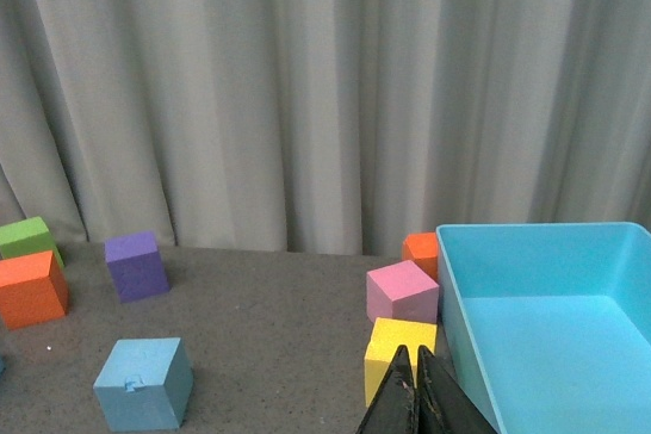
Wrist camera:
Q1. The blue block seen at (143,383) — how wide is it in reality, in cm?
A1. ~9 cm

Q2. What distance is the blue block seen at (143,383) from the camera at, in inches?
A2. ~15 in

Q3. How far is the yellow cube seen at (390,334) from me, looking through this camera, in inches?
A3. ~17 in

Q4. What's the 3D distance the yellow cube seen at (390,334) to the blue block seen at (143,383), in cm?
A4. ~21 cm

